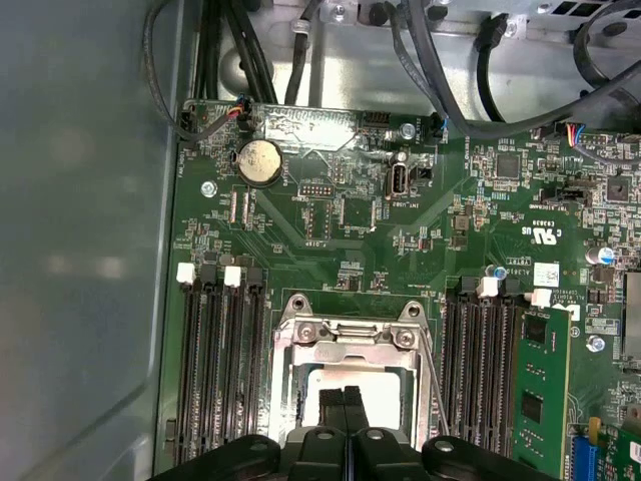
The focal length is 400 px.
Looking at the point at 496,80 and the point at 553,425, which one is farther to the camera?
the point at 496,80

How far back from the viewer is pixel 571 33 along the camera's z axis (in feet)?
0.71

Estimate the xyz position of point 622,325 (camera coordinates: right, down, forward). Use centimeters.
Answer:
(15.2, 4.0, 19.7)

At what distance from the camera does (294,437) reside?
0.12 m

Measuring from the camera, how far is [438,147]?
0.645ft

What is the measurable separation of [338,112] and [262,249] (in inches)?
3.00

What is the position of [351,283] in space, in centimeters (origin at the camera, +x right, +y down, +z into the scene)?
(1.6, 1.8, 19.2)

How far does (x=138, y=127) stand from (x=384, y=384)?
5.93 inches

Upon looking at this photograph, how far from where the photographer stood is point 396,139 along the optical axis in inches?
7.72

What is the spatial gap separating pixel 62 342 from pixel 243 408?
0.10 meters

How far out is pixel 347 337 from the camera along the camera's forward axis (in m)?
0.18

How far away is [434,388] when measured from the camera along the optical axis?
7.45 inches

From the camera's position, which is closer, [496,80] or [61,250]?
[61,250]

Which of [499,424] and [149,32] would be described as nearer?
[149,32]

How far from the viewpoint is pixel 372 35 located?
212 mm

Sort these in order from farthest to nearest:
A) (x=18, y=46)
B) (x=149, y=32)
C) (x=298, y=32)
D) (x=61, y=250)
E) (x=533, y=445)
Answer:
(x=298, y=32)
(x=533, y=445)
(x=149, y=32)
(x=61, y=250)
(x=18, y=46)

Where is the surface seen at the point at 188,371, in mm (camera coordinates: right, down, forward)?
(-60, 59, 185)

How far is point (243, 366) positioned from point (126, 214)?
0.284 ft

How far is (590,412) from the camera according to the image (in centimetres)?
19.4

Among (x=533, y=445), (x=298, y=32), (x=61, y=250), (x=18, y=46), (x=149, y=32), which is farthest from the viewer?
(x=298, y=32)

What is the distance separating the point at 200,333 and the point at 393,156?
4.83 inches

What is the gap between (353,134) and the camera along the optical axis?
0.640 ft

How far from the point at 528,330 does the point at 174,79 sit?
0.20 m
